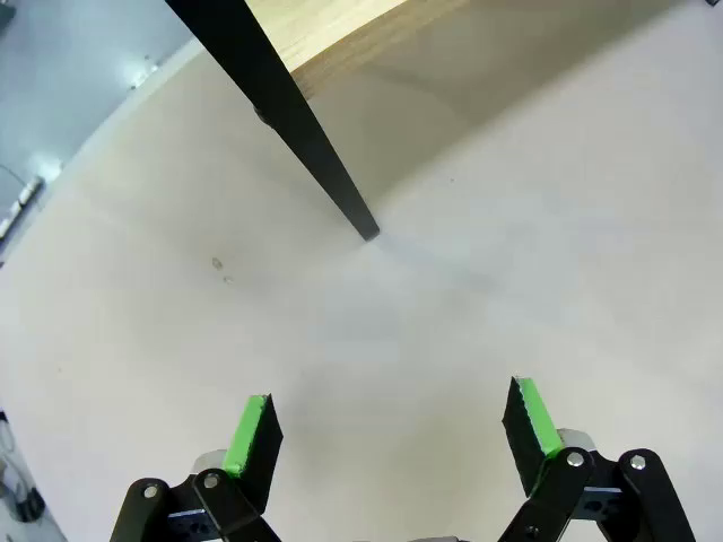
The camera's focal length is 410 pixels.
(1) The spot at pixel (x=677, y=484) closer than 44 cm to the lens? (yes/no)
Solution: Yes.
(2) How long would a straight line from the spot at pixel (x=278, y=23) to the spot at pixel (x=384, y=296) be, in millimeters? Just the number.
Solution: 172
